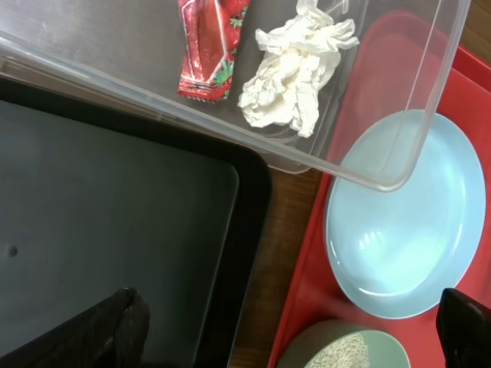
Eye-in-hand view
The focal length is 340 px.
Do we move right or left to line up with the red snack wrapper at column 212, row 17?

left

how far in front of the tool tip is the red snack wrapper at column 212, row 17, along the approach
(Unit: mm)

approx. 161 mm

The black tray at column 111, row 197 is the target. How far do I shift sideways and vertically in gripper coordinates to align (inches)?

4.4 in left and 1.0 in down

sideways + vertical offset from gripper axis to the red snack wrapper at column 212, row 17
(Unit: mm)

49 mm left and 76 mm up

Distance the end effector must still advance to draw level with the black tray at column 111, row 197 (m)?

approx. 0.114 m

